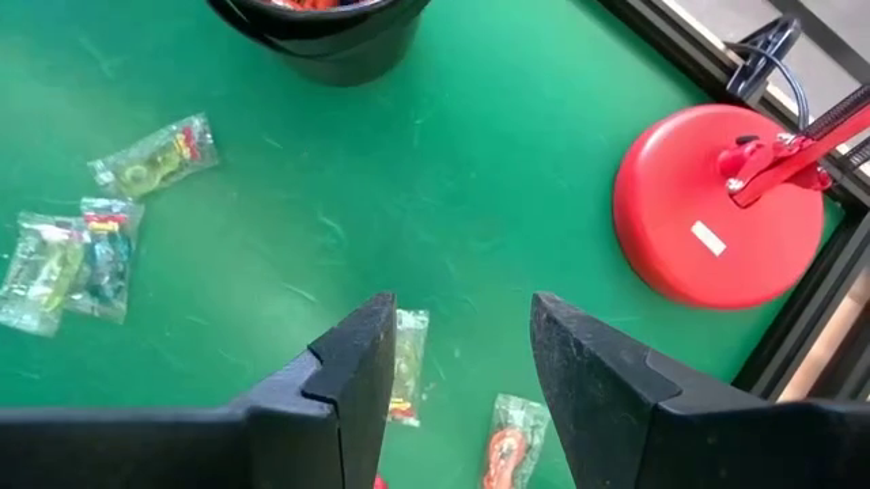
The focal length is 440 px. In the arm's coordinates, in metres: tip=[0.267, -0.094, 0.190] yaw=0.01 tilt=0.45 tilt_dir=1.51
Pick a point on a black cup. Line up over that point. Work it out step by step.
Black cup: at (345, 42)
Going straight down, the gripper lands at: (438, 293)
Gap right in the picture ~ -0.051 m
Gap up in the picture ~ 0.126 m
Picture right, in the arm's axes = (cos(yaw), sin(yaw)) = (cos(0.01), sin(0.01)) = (1.000, 0.010)
Picture up, in the arm's axes = (-sin(yaw), cos(yaw)) = (-0.010, 1.000)
Move = gap right * picture right + gap up * picture up = -0.051 * (1.000, 0.010) + 0.126 * (-0.010, 1.000) = (-0.052, 0.125) m
New position = tip + move = (0.267, -0.094) + (-0.052, 0.125) = (0.215, 0.031) m
Length of the move = sqrt((-0.052)**2 + 0.125**2) = 0.135 m
Lined up already (within 0.02 m)? 0.135 >= 0.02, so no
